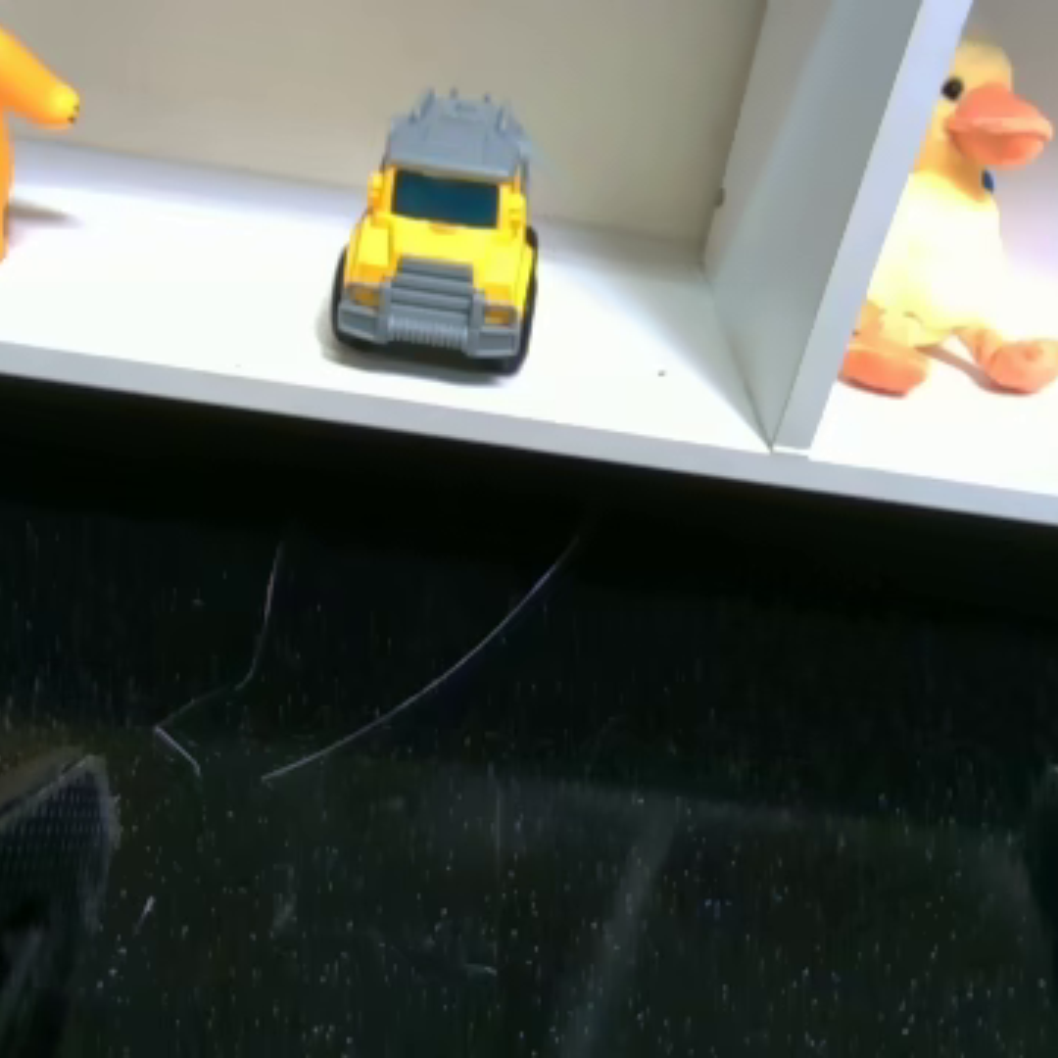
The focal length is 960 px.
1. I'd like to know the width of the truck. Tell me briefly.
The estimated width of the truck is 52 millimetres.
